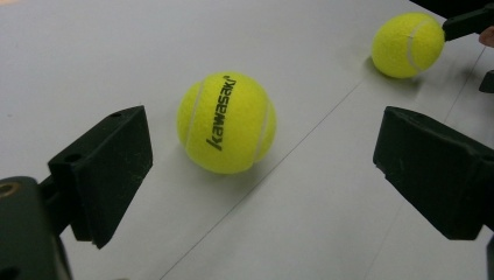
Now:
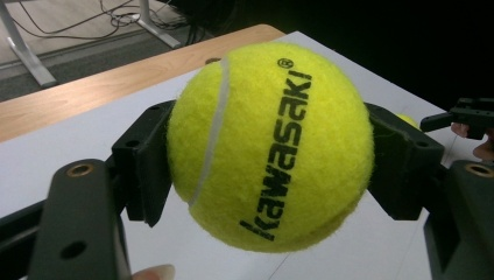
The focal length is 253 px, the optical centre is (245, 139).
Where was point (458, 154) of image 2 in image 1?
[482, 76]
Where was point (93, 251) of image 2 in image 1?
on the gripper
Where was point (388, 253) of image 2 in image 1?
hidden
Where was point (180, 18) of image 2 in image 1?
out of view
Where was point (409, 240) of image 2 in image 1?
hidden
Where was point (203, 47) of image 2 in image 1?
out of view
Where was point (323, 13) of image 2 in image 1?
out of view
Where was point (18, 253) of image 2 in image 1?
on the gripper
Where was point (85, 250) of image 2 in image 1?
on the gripper
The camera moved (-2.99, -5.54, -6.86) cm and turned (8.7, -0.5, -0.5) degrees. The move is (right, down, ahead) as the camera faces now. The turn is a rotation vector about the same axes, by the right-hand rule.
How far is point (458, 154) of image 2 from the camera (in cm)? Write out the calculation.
Match in image 1: (482, 76)
Lens distortion: small
With the camera's turn undone = (482, 76) rotated by (-8.7, 0.5, 0.5) degrees = (481, 117)
Disparity in y = 117 - 154 = -37 px
Pixels from centre = 117 - 139 = -22 px
Depth = (focal length × move down - pixels from centre × move ahead) / disparity = (253 × (-5.54) - (-22) × (-6.86)) / (-37) = (-1401.62 - 150.92) / (-37) = -1552.54 / (-37) = 42.0 cm
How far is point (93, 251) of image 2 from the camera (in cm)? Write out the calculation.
Match in image 1: it moves with the camera, so can't triangulate
Depth ≈ 4.9 cm
